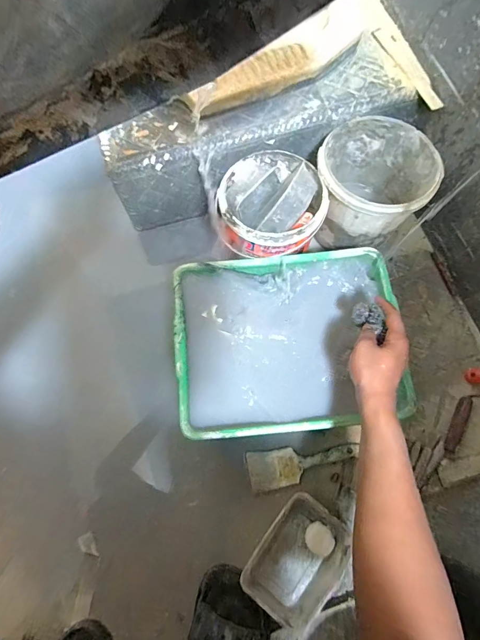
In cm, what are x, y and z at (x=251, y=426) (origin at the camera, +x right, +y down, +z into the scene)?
(1.9, 17.4, 57.9)

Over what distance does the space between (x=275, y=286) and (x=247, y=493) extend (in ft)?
1.231

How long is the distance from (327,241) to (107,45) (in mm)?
515

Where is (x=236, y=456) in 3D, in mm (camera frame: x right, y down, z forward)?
(-6, 254, 662)

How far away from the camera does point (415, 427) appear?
2.187ft

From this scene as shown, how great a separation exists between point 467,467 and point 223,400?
0.455m

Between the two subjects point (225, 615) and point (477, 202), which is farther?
point (477, 202)

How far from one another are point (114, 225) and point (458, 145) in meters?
0.718

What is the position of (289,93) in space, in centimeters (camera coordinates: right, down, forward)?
(9.2, -42.1, 66.2)

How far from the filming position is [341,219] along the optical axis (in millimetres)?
660

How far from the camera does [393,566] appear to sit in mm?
346

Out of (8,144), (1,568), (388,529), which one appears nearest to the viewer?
(8,144)

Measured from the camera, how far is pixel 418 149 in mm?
659

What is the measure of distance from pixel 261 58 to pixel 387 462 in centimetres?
67.0

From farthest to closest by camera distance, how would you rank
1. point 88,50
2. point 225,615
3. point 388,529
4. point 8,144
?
point 225,615
point 388,529
point 88,50
point 8,144

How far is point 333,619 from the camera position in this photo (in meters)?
0.558

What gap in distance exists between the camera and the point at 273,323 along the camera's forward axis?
63.6 cm

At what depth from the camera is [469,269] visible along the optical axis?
695 mm

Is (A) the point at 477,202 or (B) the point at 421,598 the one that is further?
(A) the point at 477,202

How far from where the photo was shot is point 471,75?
22.55 inches

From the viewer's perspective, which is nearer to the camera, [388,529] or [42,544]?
[388,529]

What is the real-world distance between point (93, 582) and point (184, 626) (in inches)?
6.77

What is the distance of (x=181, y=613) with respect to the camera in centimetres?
57.7
